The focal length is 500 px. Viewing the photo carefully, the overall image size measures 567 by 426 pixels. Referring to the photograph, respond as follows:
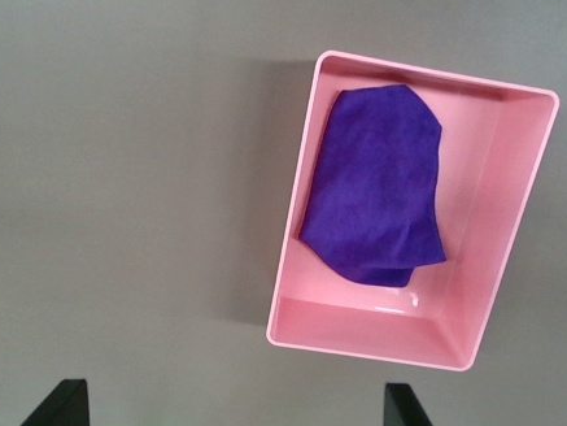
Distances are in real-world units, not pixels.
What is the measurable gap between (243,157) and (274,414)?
37.2 centimetres

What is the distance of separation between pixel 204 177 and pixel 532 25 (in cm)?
41.0

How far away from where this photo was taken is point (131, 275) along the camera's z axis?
642mm

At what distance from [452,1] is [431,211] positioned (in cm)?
23.7

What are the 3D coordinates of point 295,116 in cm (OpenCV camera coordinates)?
(1.3, -11.3, 58.5)

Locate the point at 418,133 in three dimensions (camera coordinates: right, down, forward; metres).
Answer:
(0.155, -0.092, 0.579)

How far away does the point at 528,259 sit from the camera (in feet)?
2.114

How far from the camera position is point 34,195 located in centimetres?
60.6

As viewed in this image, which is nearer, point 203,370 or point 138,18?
point 138,18

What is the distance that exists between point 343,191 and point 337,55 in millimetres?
176

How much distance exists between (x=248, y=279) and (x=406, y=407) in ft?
1.717

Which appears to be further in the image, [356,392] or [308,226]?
[356,392]

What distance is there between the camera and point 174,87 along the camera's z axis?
57.0 centimetres

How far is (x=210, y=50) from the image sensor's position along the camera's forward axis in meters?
0.559

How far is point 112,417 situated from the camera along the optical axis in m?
0.710

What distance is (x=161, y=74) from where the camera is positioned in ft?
1.856

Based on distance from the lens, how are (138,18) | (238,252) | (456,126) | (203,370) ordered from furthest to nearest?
(203,370)
(238,252)
(456,126)
(138,18)

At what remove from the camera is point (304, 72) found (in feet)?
1.869

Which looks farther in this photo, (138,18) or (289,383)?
(289,383)

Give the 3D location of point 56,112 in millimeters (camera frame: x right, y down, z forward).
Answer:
(-264, -117, 576)

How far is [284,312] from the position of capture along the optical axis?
2.055 ft

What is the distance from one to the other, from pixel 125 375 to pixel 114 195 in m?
0.260

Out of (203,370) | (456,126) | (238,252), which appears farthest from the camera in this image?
(203,370)
